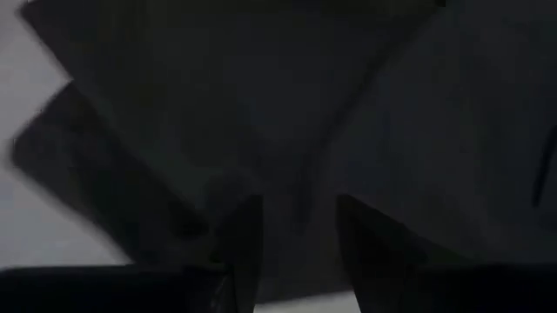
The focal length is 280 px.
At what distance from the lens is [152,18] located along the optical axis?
0.215m

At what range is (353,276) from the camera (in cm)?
8.9

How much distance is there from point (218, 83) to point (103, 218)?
0.420 feet

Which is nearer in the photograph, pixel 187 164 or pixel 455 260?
pixel 455 260

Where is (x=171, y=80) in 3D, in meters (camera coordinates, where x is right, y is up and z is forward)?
(-0.083, 0.060, 0.212)

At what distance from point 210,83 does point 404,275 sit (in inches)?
7.59

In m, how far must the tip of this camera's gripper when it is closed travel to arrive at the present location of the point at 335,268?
0.104

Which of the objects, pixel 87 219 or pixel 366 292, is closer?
pixel 366 292

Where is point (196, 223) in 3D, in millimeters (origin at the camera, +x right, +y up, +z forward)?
(-59, -45, 196)

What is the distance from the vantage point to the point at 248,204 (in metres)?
0.093

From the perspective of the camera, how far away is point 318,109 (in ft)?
0.709

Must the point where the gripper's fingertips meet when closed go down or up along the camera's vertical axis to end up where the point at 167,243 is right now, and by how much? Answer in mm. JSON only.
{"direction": "down", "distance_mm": 40}

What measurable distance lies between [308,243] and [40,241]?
19.2 cm

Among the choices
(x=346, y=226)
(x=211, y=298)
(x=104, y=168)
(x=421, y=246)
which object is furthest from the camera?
(x=104, y=168)

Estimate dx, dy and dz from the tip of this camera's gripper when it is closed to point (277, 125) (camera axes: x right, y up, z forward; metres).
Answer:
(-0.013, 0.044, 0.103)

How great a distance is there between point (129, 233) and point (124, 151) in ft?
0.188

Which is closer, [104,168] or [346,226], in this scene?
[346,226]

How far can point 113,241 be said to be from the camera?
0.201 meters

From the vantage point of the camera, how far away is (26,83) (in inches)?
8.14

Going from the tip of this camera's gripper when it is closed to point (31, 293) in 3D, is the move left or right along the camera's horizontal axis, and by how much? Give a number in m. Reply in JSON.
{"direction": "left", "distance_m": 0.041}

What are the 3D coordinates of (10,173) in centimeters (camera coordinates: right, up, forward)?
(-19.5, -1.0, 20.1)

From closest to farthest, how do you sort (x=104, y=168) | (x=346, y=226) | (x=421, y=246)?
(x=421, y=246)
(x=346, y=226)
(x=104, y=168)

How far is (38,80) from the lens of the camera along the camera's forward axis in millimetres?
208

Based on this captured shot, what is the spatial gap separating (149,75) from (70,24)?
65 millimetres

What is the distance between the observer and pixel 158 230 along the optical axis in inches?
7.72

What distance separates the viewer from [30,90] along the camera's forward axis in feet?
0.678

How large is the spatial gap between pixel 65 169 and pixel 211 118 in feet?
0.350
